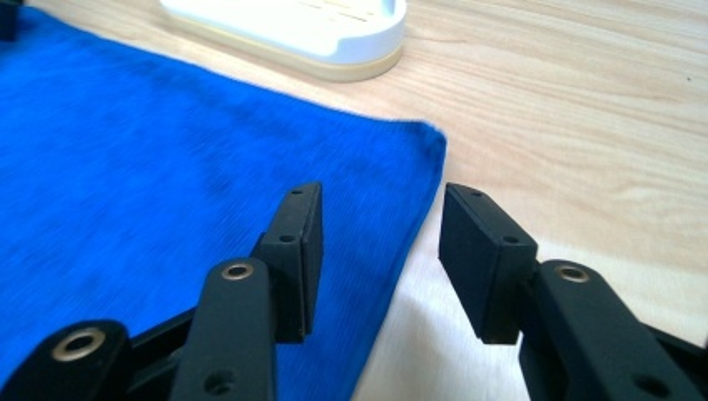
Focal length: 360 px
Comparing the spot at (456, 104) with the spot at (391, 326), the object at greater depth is the spot at (456, 104).
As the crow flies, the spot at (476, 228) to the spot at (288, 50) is 15.8 cm.
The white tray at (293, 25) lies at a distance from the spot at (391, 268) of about 14.8 cm.
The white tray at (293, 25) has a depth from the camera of 20.2 cm.
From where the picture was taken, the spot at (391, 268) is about 13.5 cm away.
